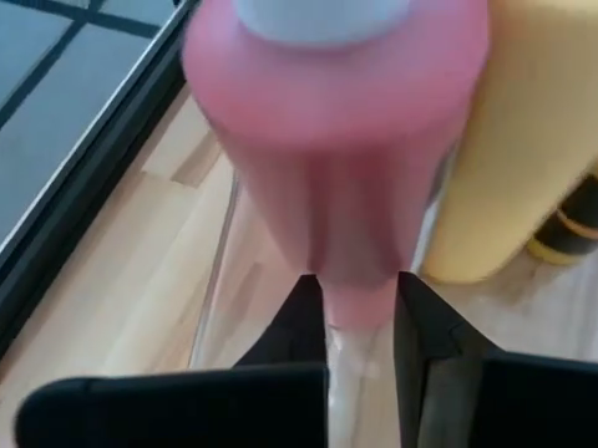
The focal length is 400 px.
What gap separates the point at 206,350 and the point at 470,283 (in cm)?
12.3

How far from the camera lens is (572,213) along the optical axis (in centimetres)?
13.7

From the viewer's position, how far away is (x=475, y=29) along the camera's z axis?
63mm

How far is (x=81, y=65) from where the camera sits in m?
1.548

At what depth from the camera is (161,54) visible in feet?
0.799

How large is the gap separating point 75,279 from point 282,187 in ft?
0.606

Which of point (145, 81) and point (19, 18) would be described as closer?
point (145, 81)

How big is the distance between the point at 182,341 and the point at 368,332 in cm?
8.6

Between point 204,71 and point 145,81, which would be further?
point 145,81

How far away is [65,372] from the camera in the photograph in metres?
0.192

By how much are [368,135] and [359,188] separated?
1.2 cm

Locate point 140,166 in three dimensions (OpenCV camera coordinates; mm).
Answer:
(-92, -33, 236)

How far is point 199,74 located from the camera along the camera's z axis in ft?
0.212

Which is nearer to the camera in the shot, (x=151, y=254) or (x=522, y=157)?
(x=522, y=157)

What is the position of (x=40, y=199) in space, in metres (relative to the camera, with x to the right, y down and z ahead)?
(-0.137, -0.013, 0.217)

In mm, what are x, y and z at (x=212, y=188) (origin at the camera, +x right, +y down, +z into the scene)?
(-47, -19, 222)

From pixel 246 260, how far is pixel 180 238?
0.128ft

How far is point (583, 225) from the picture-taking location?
5.47 inches

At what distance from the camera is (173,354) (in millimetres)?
187

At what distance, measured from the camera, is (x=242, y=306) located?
19.1cm

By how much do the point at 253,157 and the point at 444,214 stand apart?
8.1 centimetres

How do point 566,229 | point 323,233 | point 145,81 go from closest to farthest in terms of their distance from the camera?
point 323,233 → point 566,229 → point 145,81

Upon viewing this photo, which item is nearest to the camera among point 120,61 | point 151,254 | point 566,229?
point 566,229
